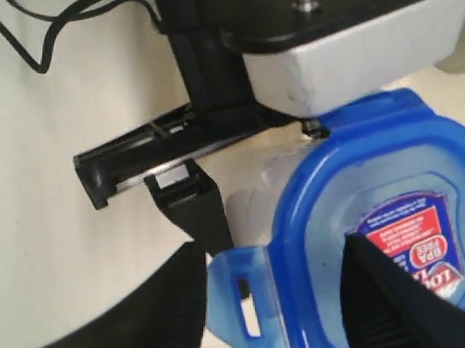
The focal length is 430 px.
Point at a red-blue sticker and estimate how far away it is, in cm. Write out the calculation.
Pixel: (410, 228)
Opposite edges: (386, 203), (460, 263)
Size in pixels = sqrt((460 - 386)^2 + (263 - 203)^2) = 95 px
True size: about 3.1 cm
Depth = focal length * true size / size in pixels = 430 * 3.1 / 95 = 14.0 cm
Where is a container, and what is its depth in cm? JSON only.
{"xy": [400, 175], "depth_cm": 13.2}
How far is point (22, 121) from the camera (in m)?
0.25
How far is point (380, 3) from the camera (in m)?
0.12
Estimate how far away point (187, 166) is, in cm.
16.3
